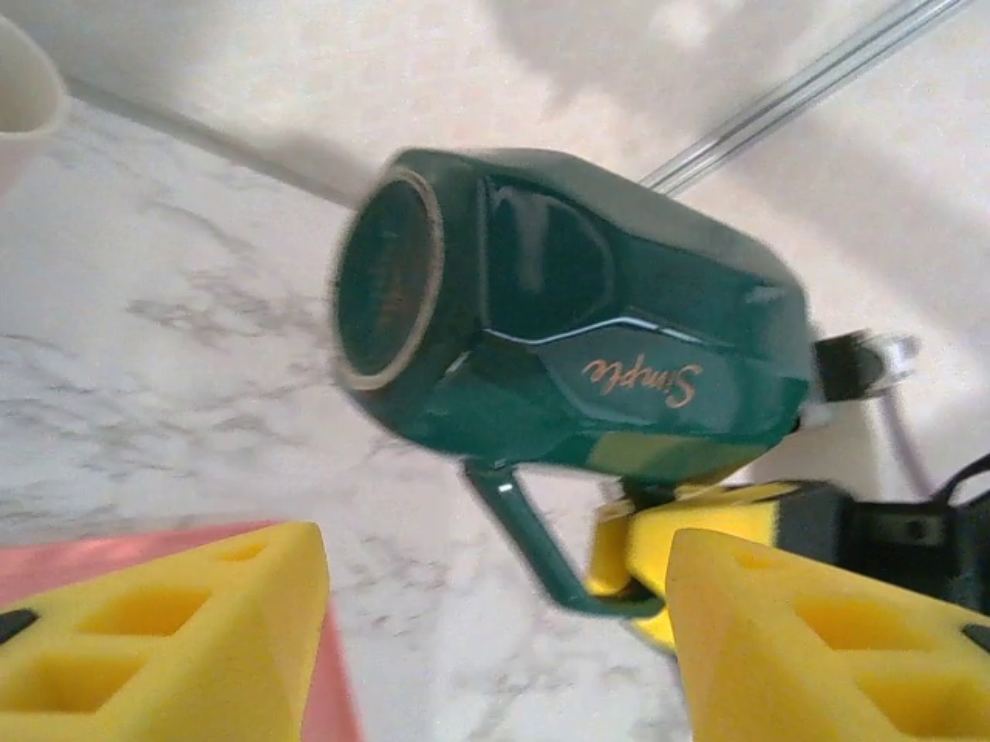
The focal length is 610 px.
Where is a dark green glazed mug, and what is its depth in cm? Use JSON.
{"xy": [534, 309], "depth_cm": 10.6}
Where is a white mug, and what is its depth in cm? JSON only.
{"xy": [33, 88], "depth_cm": 28.8}
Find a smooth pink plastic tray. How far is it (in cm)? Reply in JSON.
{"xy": [39, 568], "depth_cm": 27.2}
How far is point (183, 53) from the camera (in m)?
0.453
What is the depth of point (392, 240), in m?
0.117
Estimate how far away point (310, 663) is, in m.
0.090
